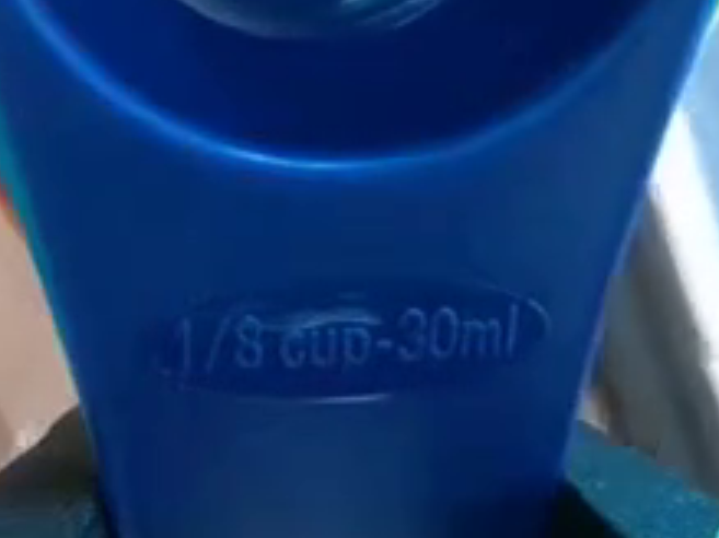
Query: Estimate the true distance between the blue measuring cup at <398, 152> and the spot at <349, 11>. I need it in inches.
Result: 0.5 inches.
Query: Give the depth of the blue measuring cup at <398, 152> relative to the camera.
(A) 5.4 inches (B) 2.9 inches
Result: B
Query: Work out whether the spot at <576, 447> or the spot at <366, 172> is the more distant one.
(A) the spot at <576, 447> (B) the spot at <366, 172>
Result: A
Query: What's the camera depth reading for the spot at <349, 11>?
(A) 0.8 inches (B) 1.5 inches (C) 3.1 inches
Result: C
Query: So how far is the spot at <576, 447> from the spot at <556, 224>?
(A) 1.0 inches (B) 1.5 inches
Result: A
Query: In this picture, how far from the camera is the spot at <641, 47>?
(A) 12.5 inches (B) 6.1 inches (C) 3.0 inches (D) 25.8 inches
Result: C
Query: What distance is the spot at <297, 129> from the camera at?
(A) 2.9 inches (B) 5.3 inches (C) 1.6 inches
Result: A
